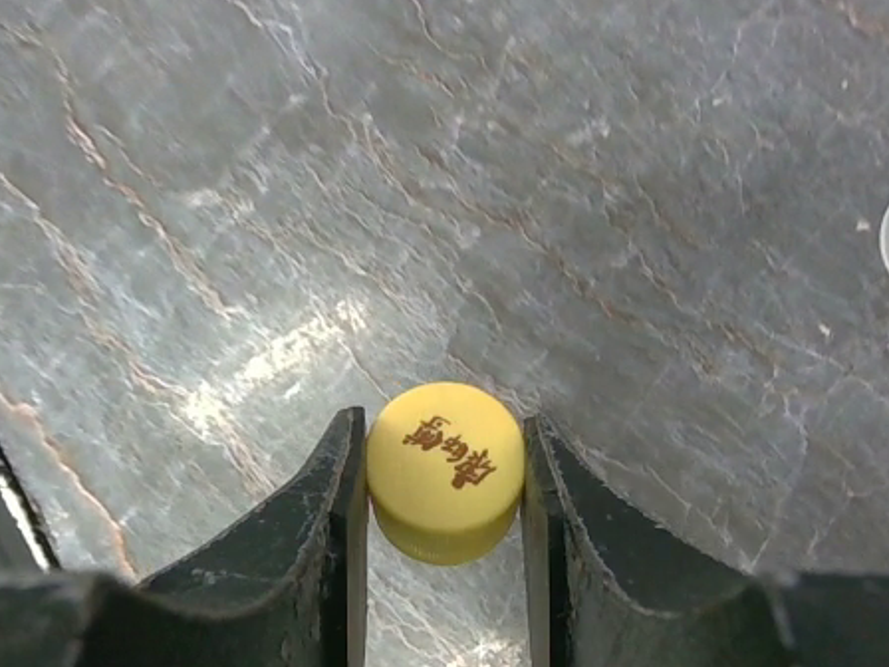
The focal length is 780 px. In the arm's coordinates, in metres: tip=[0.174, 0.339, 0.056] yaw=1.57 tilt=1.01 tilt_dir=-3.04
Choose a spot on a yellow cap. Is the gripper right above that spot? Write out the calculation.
Yellow cap: pixel (445, 441)
Where the gripper would land: (449, 431)
Gap right in the image ≈ 0.001 m
Gap up in the image ≈ -0.001 m
Image right, in the arm's axes = (cos(yaw), sin(yaw)) = (cos(1.57), sin(1.57)) = (0.001, 1.000)
Image up, in the arm's axes = (-sin(yaw), cos(yaw)) = (-1.000, 0.001)
Move = gap right × image right + gap up × image up = 0.001 × (0.001, 1.000) + (-0.001) × (-1.000, 0.001) = (0.001, 0.001) m
New position = tip + move = (0.174, 0.339) + (0.001, 0.001) = (0.175, 0.340) m
Length of the move = √(0.001² + 0.001²) = 0.001 m
Lined up (within 0.02 m)? 0.001 < 0.02, so yes
